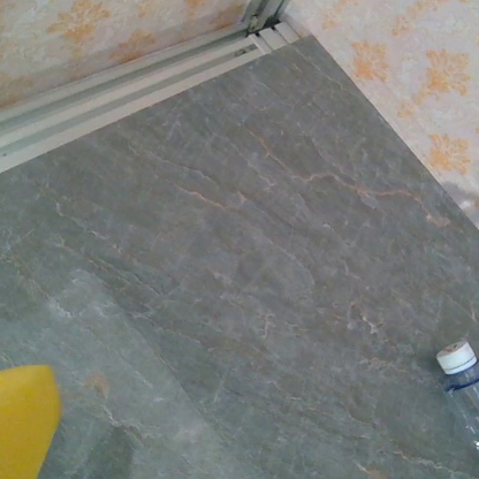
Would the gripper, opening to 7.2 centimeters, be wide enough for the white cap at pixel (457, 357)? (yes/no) yes
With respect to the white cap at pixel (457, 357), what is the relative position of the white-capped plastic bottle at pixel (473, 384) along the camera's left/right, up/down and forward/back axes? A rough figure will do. right: 1 centimeter, down: 2 centimeters and back: 1 centimeter
